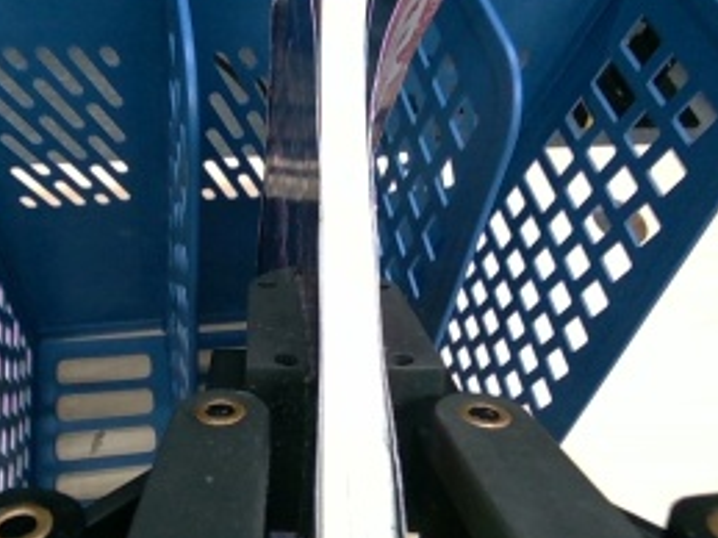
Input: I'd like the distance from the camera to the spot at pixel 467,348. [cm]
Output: 35.7cm
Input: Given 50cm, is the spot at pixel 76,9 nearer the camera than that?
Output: Yep
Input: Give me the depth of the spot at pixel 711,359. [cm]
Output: 49.6cm
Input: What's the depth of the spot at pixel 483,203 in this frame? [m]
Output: 0.178m
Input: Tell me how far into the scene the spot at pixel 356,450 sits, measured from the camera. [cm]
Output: 6.8cm
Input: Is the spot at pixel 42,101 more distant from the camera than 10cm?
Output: Yep
